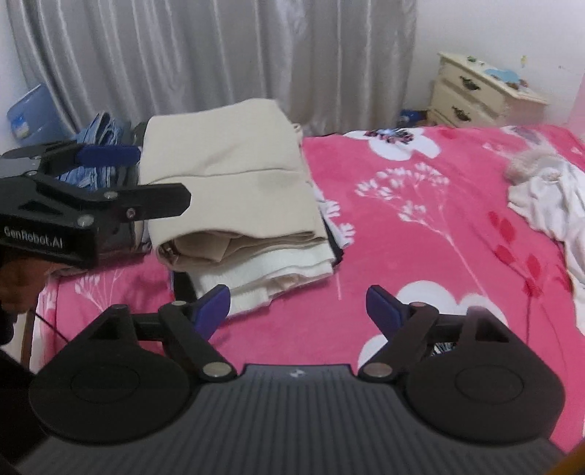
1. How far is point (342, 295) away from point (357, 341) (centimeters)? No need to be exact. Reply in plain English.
Somewhere around 7 centimeters.
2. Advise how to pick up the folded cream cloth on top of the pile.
Grip all the layers gently and lift slowly, keeping it folded.
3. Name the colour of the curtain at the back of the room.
Grey
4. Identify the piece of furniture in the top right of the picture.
It is a pale cabinet with drawers.
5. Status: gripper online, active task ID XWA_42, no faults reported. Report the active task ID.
XWA_42
